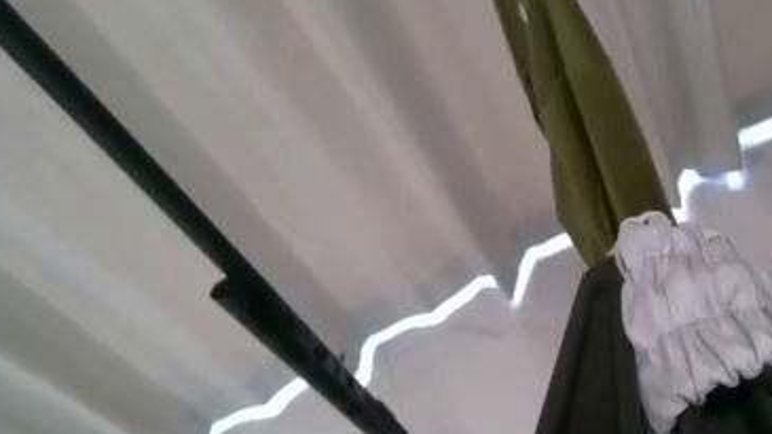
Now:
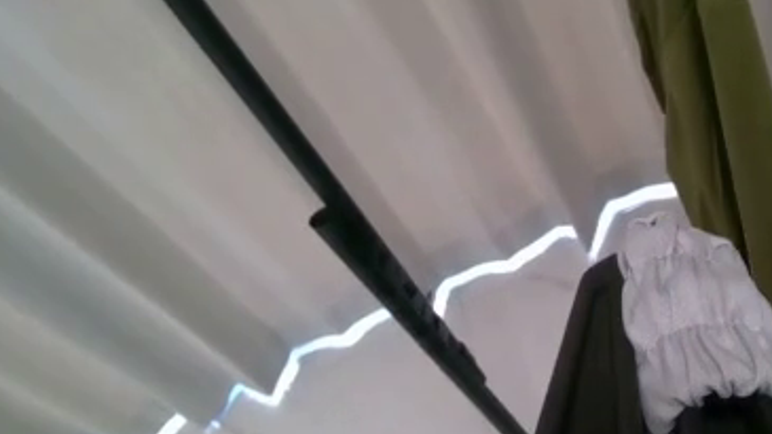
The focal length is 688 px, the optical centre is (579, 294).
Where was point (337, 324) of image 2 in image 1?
[259, 394]
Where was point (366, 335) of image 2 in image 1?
[291, 403]
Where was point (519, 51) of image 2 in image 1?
[426, 110]
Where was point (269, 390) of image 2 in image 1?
out of view
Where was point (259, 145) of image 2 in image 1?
[164, 217]
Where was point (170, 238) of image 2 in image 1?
[72, 319]
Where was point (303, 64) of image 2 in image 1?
[206, 134]
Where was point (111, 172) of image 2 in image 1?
[3, 255]
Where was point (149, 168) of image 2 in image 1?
[45, 248]
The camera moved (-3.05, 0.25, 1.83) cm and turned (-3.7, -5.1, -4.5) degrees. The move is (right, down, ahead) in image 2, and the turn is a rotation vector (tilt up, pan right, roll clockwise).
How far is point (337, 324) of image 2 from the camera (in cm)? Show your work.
In image 1: (259, 394)
Lens distortion: small
Without the rotation = (259, 394) rotated by (3.7, 5.1, 4.5) degrees = (328, 324)
Parallax in x = 328 - 337 = -9 px, too small to triangulate
Depth: about 158.5 cm
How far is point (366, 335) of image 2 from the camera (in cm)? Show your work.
In image 1: (291, 403)
Lens distortion: small
Without the rotation = (291, 403) rotated by (3.7, 5.1, 4.5) degrees = (357, 335)
Parallax in x = 357 - 366 = -9 px, too small to triangulate
Depth: about 158.0 cm
